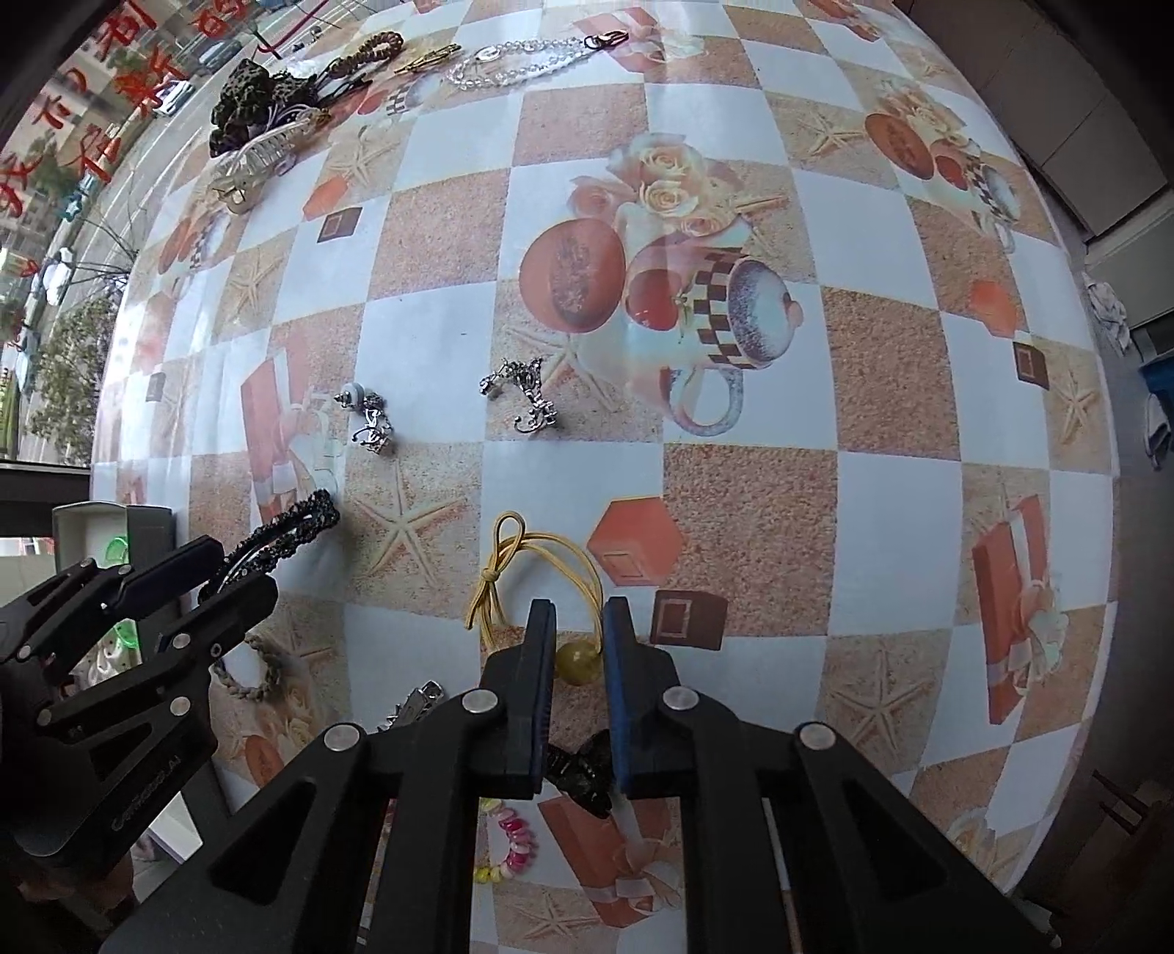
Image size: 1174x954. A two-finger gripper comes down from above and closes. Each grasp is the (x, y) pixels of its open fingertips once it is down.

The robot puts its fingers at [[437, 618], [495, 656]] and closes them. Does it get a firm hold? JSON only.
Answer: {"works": false, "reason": "slips"}

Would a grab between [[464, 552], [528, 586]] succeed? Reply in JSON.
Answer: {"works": true}

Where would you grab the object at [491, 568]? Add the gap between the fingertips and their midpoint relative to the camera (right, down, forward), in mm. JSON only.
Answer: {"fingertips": [[465, 567], [519, 590]], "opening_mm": 22, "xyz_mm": [-30, 28, 159]}

